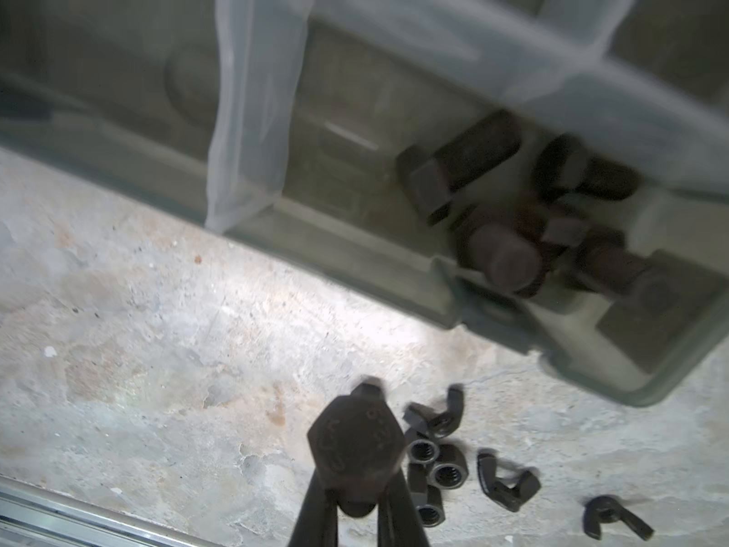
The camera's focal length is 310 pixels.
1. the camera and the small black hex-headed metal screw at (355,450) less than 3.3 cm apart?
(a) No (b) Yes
(a)
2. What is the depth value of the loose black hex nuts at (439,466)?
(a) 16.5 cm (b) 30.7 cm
(a)
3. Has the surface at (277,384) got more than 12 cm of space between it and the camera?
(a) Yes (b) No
(a)
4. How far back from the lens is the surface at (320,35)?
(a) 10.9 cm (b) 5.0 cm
(a)
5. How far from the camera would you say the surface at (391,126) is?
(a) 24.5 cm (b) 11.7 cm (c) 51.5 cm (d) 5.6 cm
(b)
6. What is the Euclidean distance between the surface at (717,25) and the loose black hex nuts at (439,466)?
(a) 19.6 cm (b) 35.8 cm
(a)
